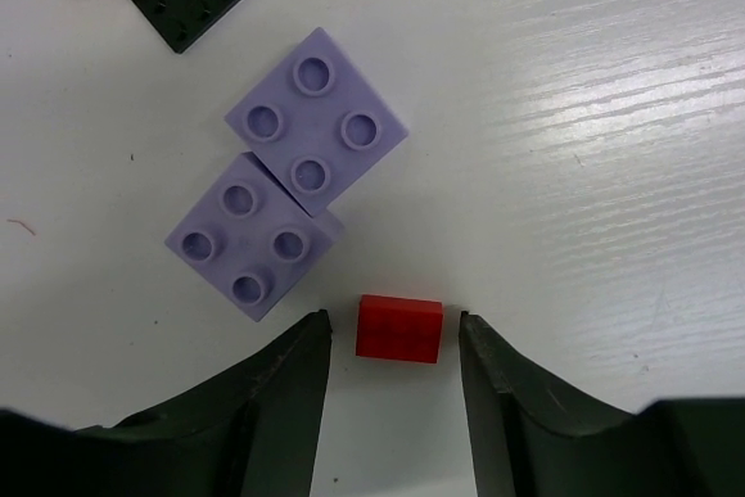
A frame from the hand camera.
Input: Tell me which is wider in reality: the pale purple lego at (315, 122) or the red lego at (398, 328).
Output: The pale purple lego.
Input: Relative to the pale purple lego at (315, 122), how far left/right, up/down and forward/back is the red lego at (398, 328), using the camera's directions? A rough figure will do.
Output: Right: 0.02 m, down: 0.05 m, forward: 0.03 m.
